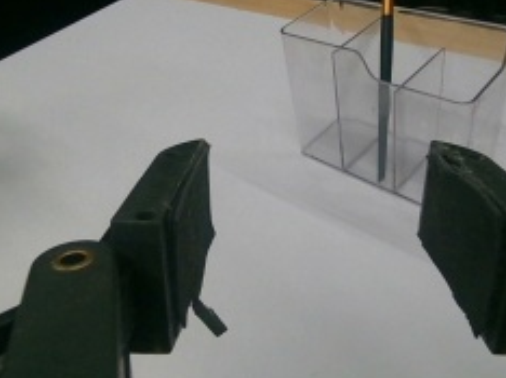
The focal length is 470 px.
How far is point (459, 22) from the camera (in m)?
0.276
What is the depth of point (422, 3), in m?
2.000
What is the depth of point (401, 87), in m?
0.256
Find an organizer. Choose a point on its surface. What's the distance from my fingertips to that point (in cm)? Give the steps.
Where the fingertips would meet: at (317, 193), depth ≈ 11.2 cm
Organizer: at (401, 91), depth ≈ 25.6 cm
Forward = object depth − fingertip depth = 25.6 − 11.2 = 14.4 cm
Right of the fingertips ≈ 5.7 cm
Down from the fingertips ≈ -4.7 cm
Distance = √(forward² + right² + down²) = √(14.4² + 5.7² + (-4.7)²) = 16.2 cm
